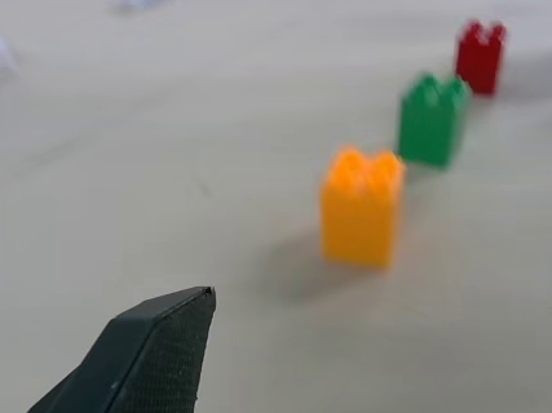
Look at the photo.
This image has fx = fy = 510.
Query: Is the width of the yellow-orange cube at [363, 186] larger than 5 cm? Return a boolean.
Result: false
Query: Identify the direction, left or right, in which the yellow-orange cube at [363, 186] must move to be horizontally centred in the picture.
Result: left
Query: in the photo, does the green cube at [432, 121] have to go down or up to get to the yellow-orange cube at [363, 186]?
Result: down
